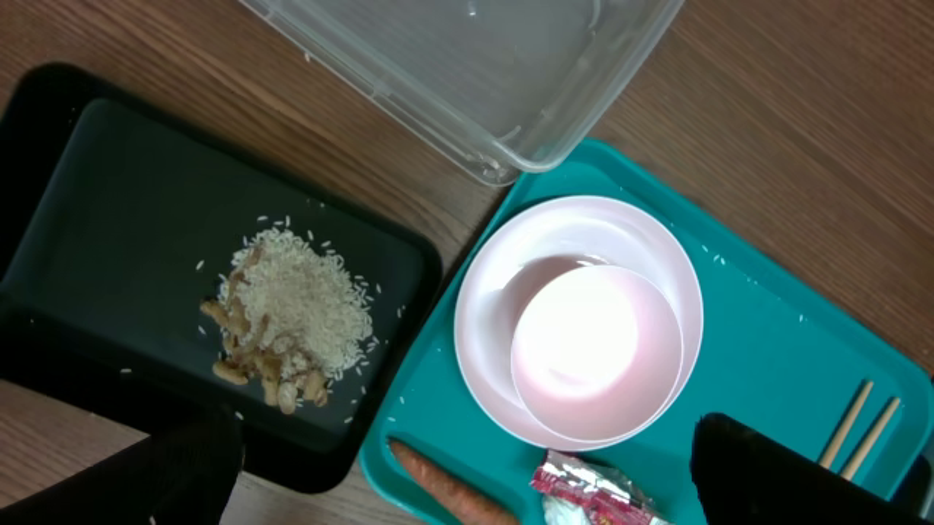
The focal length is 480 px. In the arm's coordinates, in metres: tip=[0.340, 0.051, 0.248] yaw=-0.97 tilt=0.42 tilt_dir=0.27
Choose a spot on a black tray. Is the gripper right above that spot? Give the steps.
Black tray: at (134, 197)
Where the gripper would land: (416, 289)
Error right in the picture ≈ -0.189 m
Error up in the picture ≈ 0.063 m
Picture right, in the arm's axes = (cos(yaw), sin(yaw)) = (cos(-0.97), sin(-0.97)) = (0.565, -0.825)
Picture up, in the arm's axes = (-sin(yaw), cos(yaw)) = (0.825, 0.565)
Move = error right × picture right + error up × picture up = -0.189 × (0.565, -0.825) + 0.063 × (0.825, 0.565) = (-0.055, 0.192) m
New position = tip + move = (0.340, 0.051) + (-0.055, 0.192) = (0.285, 0.243) m
Length of the move = √((-0.055)² + 0.192²) = 0.200 m
Lined up (within 0.02 m)? 0.200 ≥ 0.02, so no
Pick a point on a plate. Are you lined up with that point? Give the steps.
Plate: at (575, 232)
Where the gripper would land: (416, 289)
Error right in the picture ≈ 0.114 m
Error up in the picture ≈ 0.043 m
Picture right, in the arm's axes = (cos(yaw), sin(yaw)) = (cos(-0.97), sin(-0.97)) = (0.565, -0.825)
Picture up, in the arm's axes = (-sin(yaw), cos(yaw)) = (0.825, 0.565)
Move = error right × picture right + error up × picture up = 0.114 × (0.565, -0.825) + 0.043 × (0.825, 0.565) = (0.100, -0.070) m
New position = tip + move = (0.340, 0.051) + (0.100, -0.070) = (0.440, -0.019) m
Length of the move = √(0.100² + (-0.070)²) = 0.122 m
Lined up (within 0.02 m)? 0.122 ≥ 0.02, so no
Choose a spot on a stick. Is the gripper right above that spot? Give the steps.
Stick: at (844, 428)
Where the gripper would land: (416, 289)
Error right in the picture ≈ 0.358 m
Error up in the picture ≈ -0.117 m
Picture right, in the arm's axes = (cos(yaw), sin(yaw)) = (cos(-0.97), sin(-0.97)) = (0.565, -0.825)
Picture up, in the arm's axes = (-sin(yaw), cos(yaw)) = (0.825, 0.565)
Move = error right × picture right + error up × picture up = 0.358 × (0.565, -0.825) + (-0.117) × (0.825, 0.565) = (0.106, -0.361) m
New position = tip + move = (0.340, 0.051) + (0.106, -0.361) = (0.446, -0.310) m
Length of the move = √(0.106² + (-0.361)²) = 0.376 m
Lined up (within 0.02 m)? 0.376 ≥ 0.02, so no
